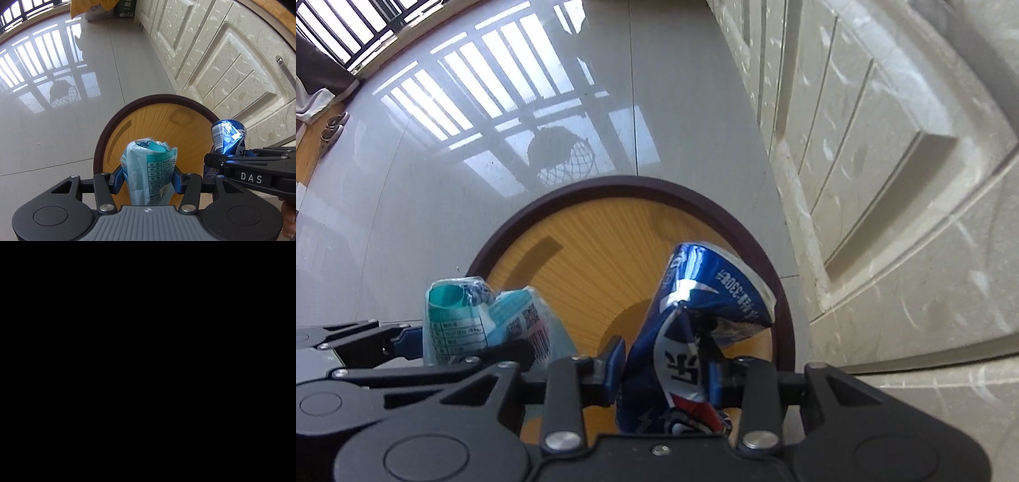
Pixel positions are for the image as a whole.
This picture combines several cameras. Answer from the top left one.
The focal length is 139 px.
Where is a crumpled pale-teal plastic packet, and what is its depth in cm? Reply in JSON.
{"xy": [150, 166], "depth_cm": 11.1}
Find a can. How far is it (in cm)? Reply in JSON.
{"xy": [228, 137], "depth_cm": 16.2}
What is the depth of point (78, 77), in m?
0.536
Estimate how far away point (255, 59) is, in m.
0.177
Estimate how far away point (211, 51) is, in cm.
28.6
